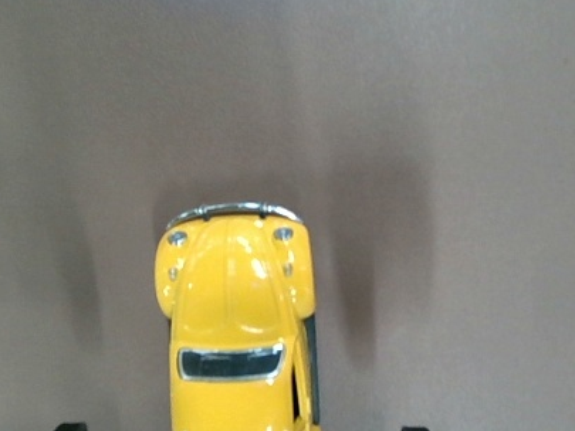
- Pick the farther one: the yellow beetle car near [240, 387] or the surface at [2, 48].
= surface at [2, 48]
